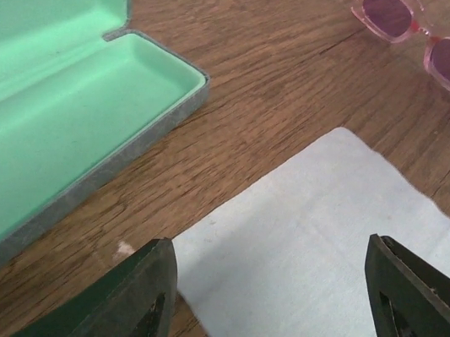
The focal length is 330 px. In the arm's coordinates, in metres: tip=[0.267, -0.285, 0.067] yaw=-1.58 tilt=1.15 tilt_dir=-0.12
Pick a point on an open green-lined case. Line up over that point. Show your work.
Open green-lined case: pixel (72, 100)
Going straight down, the gripper lands at: (240, 305)
Error right in the picture ~ -0.099 m
Error up in the picture ~ 0.096 m
Picture right, in the arm's axes = (cos(yaw), sin(yaw)) = (cos(-1.58), sin(-1.58)) = (-0.009, -1.000)
Picture up, in the arm's axes = (-sin(yaw), cos(yaw)) = (1.000, -0.009)
Move = error right * picture right + error up * picture up = -0.099 * (-0.009, -1.000) + 0.096 * (1.000, -0.009) = (0.097, 0.098) m
New position = tip + move = (0.267, -0.285) + (0.097, 0.098) = (0.364, -0.187) m
Distance to move = sqrt(0.097**2 + 0.098**2) = 0.138 m
Lined up before moving (within 0.02 m)? 0.138 >= 0.02, so no
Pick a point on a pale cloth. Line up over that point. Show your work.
Pale cloth: pixel (333, 219)
Going straight down, the gripper lands at: (240, 305)
Error right in the picture ~ 0.046 m
Error up in the picture ~ 0.043 m
Picture right, in the arm's axes = (cos(yaw), sin(yaw)) = (cos(-1.58), sin(-1.58)) = (-0.009, -1.000)
Picture up, in the arm's axes = (-sin(yaw), cos(yaw)) = (1.000, -0.009)
Move = error right * picture right + error up * picture up = 0.046 * (-0.009, -1.000) + 0.043 * (1.000, -0.009) = (0.043, -0.046) m
New position = tip + move = (0.267, -0.285) + (0.043, -0.046) = (0.310, -0.331) m
Distance to move = sqrt(0.043**2 + (-0.046)**2) = 0.063 m
Lined up before moving (within 0.02 m)? 0.063 >= 0.02, so no
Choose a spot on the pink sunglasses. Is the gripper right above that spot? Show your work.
Pink sunglasses: pixel (435, 41)
Going straight down, the gripper lands at: (240, 305)
Error right in the picture ~ 0.136 m
Error up in the picture ~ 0.185 m
Picture right, in the arm's axes = (cos(yaw), sin(yaw)) = (cos(-1.58), sin(-1.58)) = (-0.009, -1.000)
Picture up, in the arm's axes = (-sin(yaw), cos(yaw)) = (1.000, -0.009)
Move = error right * picture right + error up * picture up = 0.136 * (-0.009, -1.000) + 0.185 * (1.000, -0.009) = (0.184, -0.138) m
New position = tip + move = (0.267, -0.285) + (0.184, -0.138) = (0.451, -0.423) m
Distance to move = sqrt(0.184**2 + (-0.138)**2) = 0.230 m
Lined up (within 0.02 m)? 0.230 >= 0.02, so no
